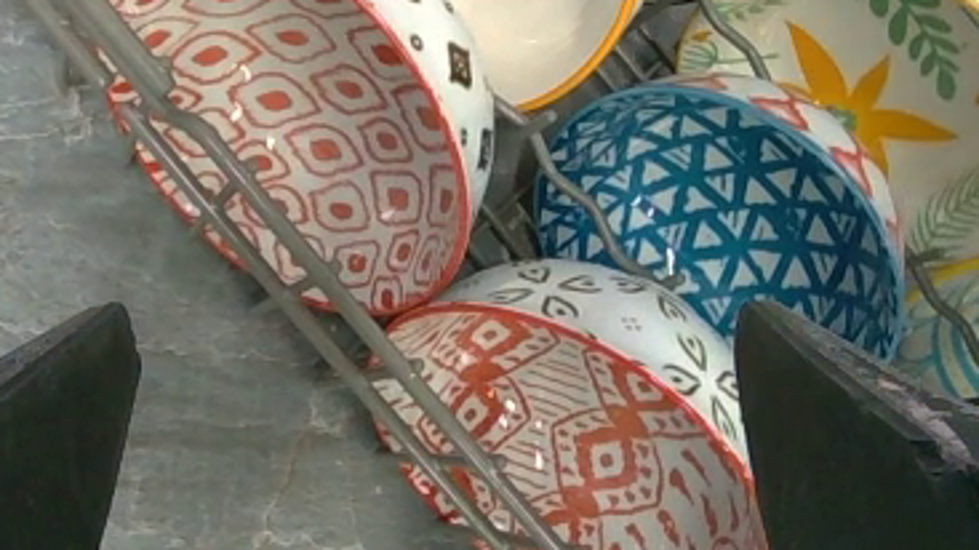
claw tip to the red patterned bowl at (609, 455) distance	7.4 inches
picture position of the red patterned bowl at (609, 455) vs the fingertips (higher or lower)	lower
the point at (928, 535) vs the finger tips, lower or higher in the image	lower
